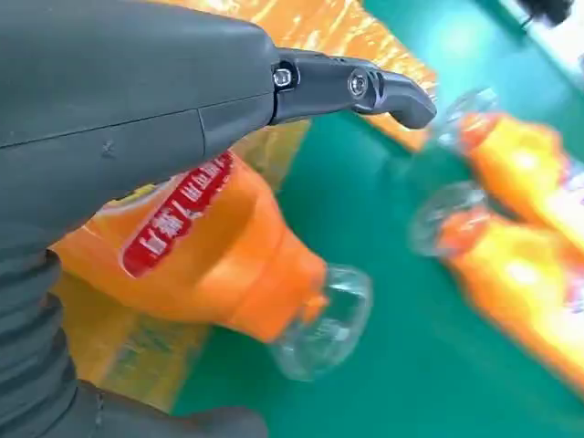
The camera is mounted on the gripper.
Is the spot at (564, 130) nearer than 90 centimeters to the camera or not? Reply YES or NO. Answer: YES.
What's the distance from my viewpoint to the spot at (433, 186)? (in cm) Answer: 32.9 centimeters.
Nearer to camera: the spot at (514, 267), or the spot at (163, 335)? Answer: The spot at (163, 335).
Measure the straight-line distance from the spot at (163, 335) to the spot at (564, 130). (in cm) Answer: 59.1 centimeters.
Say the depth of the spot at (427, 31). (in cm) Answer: 42.3 centimeters.
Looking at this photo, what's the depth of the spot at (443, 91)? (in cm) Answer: 39.2 centimeters.
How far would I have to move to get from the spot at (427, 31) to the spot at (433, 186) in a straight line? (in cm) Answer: 20.6 centimeters.
